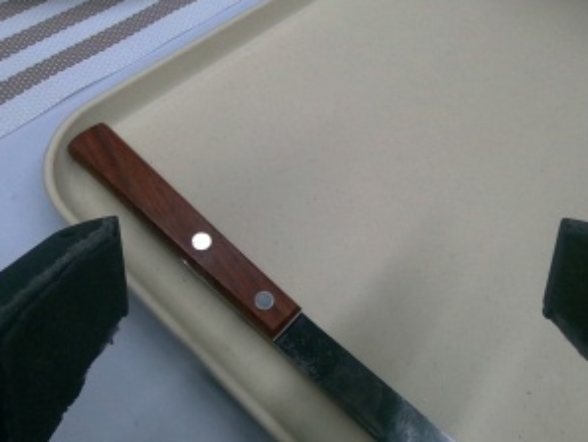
**Question:** Can I get the width of the wooden handle near (99, 149)?
**Answer:** 1.3 centimeters.

**Question:** In this picture, how far from the camera is the tray near (426, 110)?
**Answer:** 19.3 centimeters.

**Question:** Which object lies further away from the lens, the wooden handle near (99, 149) or the knife near (375, 405)?
**Answer:** The wooden handle.

